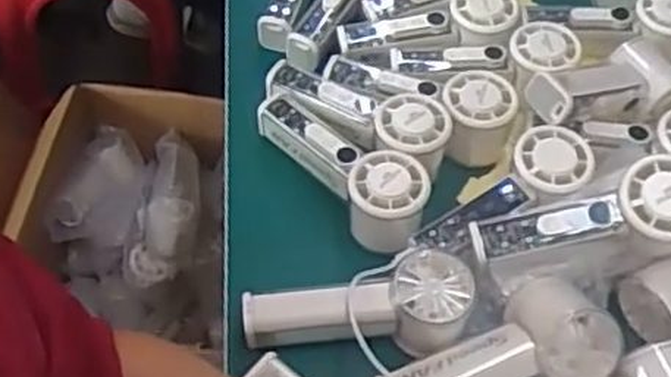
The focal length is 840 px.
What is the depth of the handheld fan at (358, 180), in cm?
62.9
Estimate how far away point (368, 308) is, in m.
0.531
